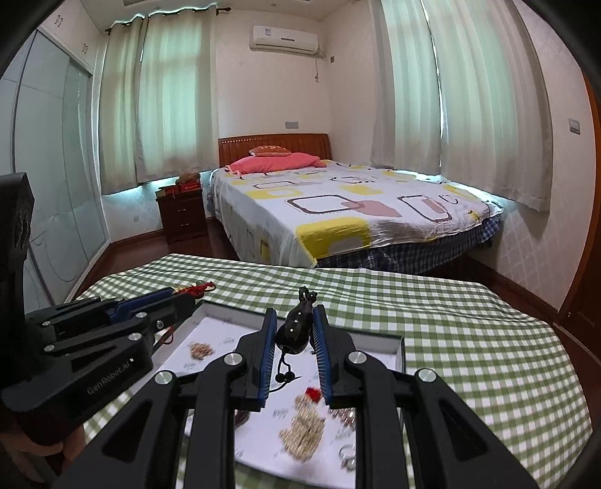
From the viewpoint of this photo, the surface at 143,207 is 6.7 ft away.
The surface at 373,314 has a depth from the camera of 1.2 ft.
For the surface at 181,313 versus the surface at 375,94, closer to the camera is the surface at 181,313.
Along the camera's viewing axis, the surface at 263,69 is 6.4 ft out.
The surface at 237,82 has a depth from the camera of 6.3 ft.
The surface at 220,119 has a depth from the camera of 6.7 ft.
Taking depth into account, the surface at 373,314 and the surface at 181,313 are 1.0 ft apart.
